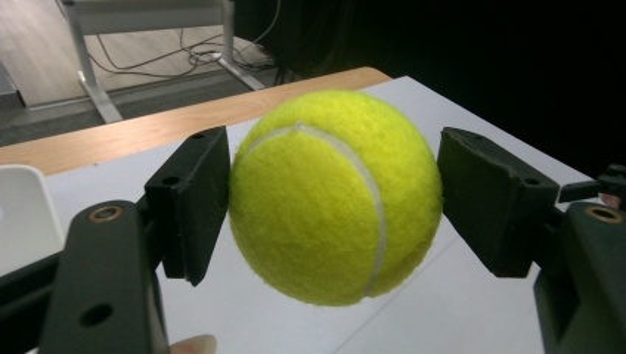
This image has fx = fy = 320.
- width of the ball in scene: 2.6 in
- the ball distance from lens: 3.3 in
